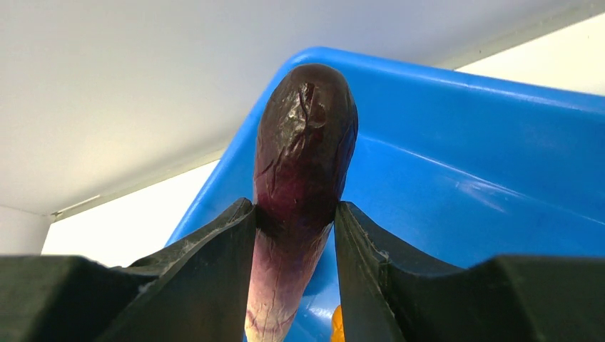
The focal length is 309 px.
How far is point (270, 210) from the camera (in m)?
0.13
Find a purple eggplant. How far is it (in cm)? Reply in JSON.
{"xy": [305, 135], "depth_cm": 11.2}
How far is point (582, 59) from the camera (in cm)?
32.0
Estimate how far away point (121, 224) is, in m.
0.59
